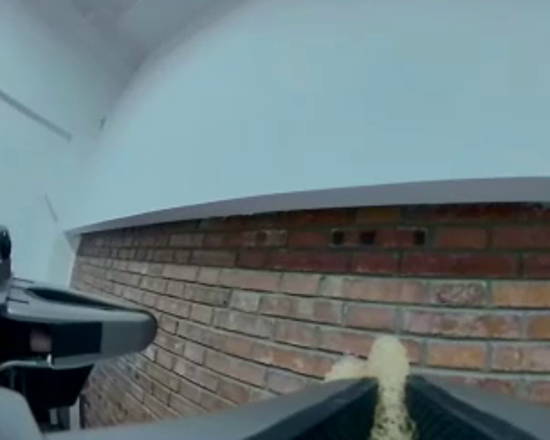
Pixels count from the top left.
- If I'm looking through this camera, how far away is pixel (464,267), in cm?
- 41.1 cm.
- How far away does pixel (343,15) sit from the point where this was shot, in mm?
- 741 mm.
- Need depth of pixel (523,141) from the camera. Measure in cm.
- 29.7 cm.
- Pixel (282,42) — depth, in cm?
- 87.6 cm.
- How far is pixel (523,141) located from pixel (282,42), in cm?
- 83.1 cm.
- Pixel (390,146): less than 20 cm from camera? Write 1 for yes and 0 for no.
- 0
